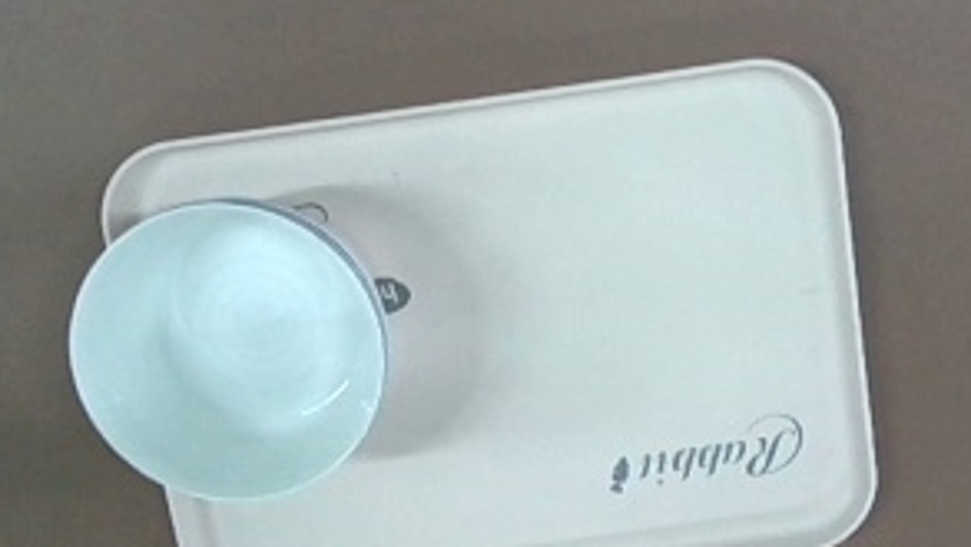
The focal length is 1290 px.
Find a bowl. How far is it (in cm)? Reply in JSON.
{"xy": [227, 353], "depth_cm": 53.0}
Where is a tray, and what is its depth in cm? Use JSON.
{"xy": [651, 260], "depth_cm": 54.5}
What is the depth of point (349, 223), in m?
0.538
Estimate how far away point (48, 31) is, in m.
0.518
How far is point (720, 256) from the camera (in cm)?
54.6
